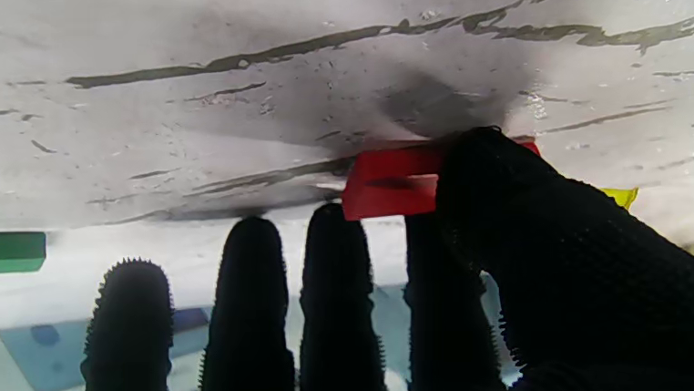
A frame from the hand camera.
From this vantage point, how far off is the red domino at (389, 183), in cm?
10.2
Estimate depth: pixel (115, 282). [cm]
12.7
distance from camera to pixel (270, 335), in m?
0.117
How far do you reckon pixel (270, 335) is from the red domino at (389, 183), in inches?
1.8
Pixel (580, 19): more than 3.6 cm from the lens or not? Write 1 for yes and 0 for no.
1
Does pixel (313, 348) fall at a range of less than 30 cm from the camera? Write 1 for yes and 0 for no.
1
